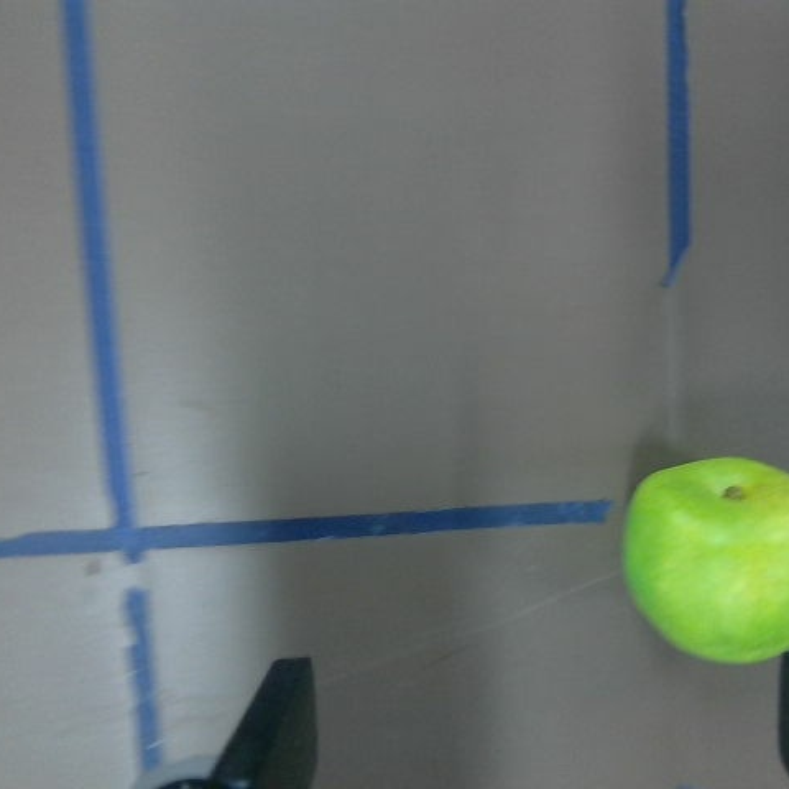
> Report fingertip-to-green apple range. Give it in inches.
approx. 5.5in
